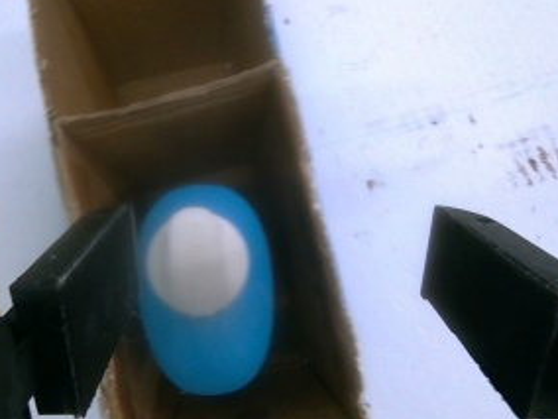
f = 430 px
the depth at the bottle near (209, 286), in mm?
Close to 139 mm.
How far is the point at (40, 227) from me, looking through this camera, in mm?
318 mm.
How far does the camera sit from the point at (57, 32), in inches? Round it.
Its depth is about 8 in.
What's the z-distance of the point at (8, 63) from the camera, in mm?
Its depth is about 336 mm.
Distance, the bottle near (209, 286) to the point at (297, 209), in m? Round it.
I get 0.07 m.
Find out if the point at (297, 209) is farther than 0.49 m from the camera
nope
